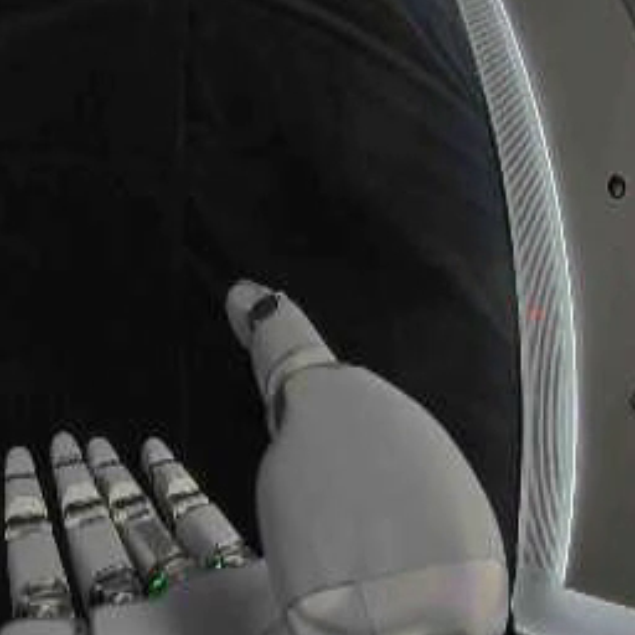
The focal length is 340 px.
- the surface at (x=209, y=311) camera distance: 60.8 cm.
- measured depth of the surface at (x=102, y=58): 55.9 cm.
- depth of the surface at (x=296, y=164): 78.3 cm.
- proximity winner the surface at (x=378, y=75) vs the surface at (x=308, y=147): The surface at (x=308, y=147).
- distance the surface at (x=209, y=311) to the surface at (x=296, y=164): 36.7 cm.
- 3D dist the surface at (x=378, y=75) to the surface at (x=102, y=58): 81.3 cm.
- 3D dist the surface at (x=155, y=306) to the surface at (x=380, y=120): 79.8 cm.
